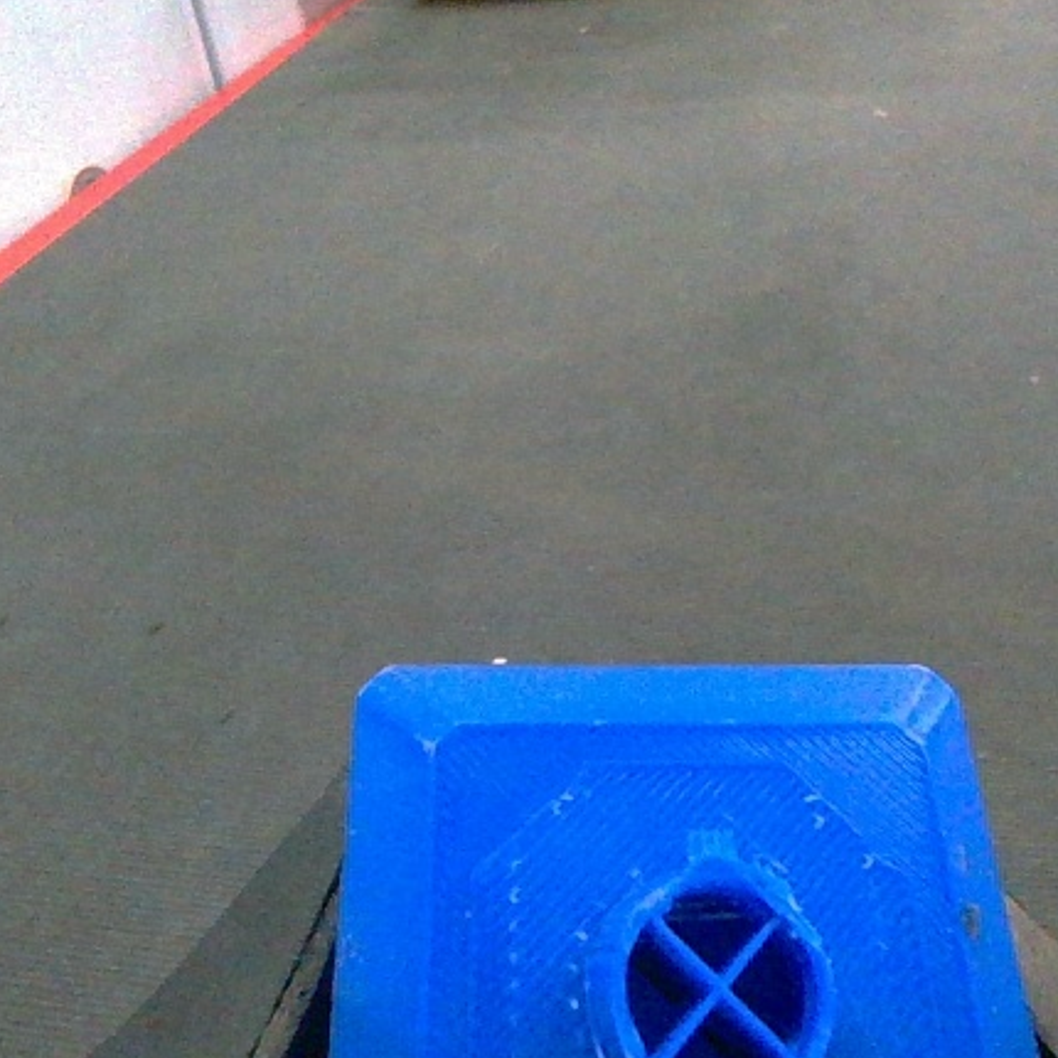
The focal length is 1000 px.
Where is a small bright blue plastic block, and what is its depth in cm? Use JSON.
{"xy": [665, 891], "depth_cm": 6.3}
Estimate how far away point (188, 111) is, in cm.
101.9
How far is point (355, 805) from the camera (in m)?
0.07
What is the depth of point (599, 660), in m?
0.36
